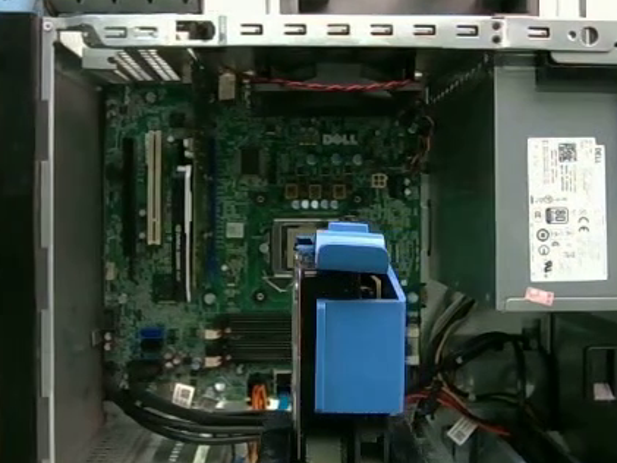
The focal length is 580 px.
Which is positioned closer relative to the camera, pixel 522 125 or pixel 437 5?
pixel 522 125

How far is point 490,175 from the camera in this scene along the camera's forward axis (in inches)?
12.50

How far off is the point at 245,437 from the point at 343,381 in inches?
11.03

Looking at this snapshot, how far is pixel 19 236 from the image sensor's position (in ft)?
0.941

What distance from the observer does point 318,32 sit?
0.288m

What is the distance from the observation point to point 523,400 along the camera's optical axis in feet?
1.492

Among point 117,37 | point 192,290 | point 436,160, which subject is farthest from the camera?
point 436,160

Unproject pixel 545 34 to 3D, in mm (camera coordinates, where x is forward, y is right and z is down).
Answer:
(293, 122, -102)

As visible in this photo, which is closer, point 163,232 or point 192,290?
point 192,290

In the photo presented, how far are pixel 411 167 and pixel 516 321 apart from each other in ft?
0.490

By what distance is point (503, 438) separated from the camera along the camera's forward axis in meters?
0.419

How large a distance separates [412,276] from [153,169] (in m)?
0.214

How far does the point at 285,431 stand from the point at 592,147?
9.88 inches

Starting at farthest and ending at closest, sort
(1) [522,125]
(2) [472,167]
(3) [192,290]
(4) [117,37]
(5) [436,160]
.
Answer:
(5) [436,160] > (3) [192,290] > (2) [472,167] > (1) [522,125] > (4) [117,37]

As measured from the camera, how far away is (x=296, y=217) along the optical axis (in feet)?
1.458

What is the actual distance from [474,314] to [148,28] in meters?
0.321

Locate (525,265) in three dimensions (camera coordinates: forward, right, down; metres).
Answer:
(0.312, 0.116, 0.018)

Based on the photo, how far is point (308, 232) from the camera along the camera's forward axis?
0.443 m

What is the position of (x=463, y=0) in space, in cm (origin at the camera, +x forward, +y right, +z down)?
(45.7, 12.5, -18.6)

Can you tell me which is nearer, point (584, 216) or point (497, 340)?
point (584, 216)

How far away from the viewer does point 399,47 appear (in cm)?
29.1

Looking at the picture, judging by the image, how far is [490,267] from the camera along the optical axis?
1.050 feet

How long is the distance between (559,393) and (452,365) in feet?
0.287
